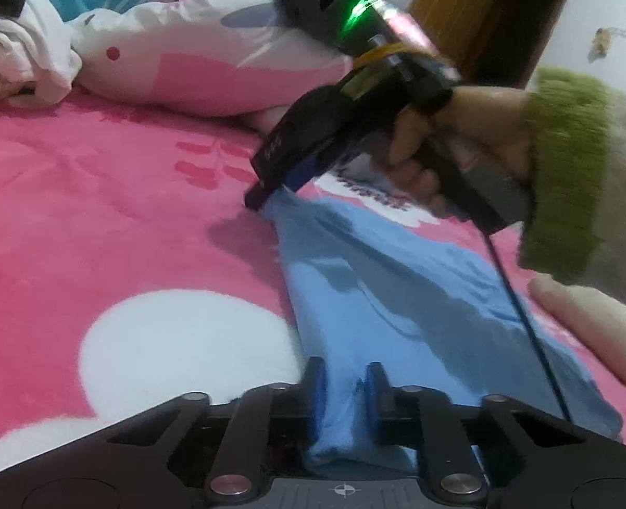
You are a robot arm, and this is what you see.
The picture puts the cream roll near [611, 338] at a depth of 335 millimetres.
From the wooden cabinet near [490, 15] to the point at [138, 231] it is 2896 millimetres.
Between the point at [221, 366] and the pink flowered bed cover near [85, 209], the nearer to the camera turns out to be the point at [221, 366].
